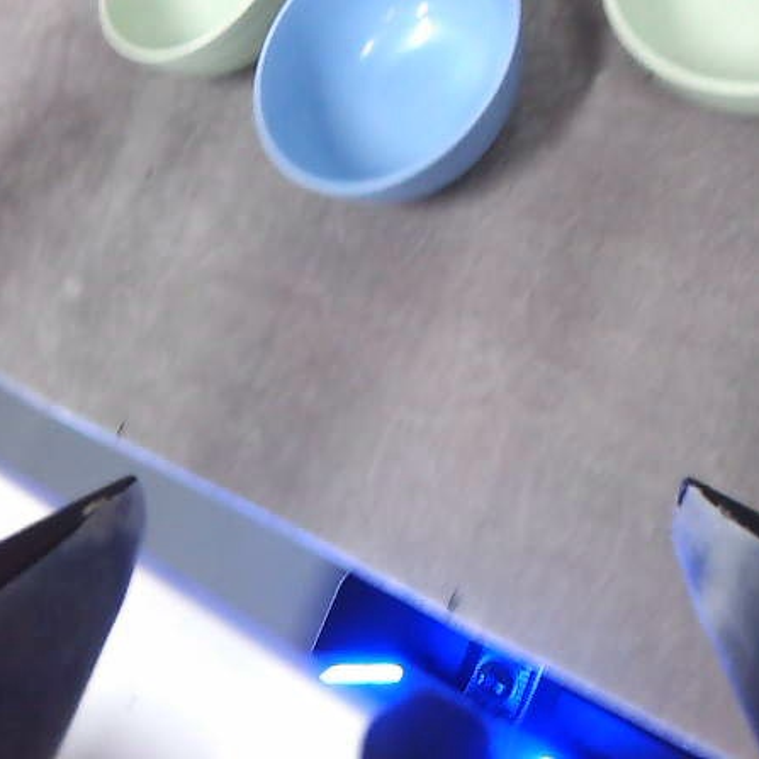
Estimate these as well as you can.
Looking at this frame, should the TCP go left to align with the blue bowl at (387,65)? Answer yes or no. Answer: Yes.
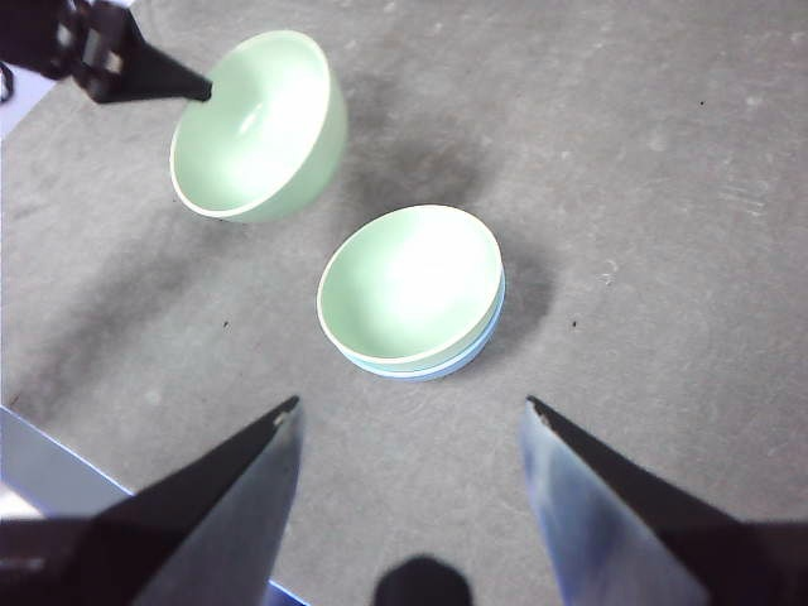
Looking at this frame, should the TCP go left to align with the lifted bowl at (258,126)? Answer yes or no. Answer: Yes.
